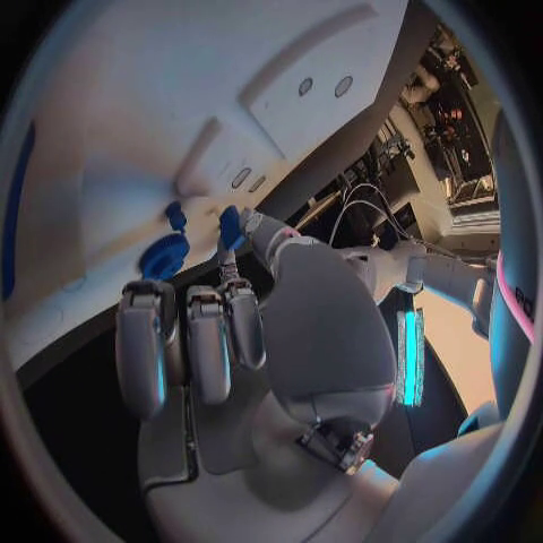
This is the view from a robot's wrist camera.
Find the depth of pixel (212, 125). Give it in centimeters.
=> Close to 7.2 cm.
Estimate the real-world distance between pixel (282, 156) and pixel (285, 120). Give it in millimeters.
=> Straight line: 57 mm.
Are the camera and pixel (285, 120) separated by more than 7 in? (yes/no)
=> No.
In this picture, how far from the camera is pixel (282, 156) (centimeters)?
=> 15.6 cm from the camera.
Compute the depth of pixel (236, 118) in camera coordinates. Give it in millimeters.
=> Close to 78 mm.
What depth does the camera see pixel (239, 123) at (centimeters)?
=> Close to 8.2 cm.
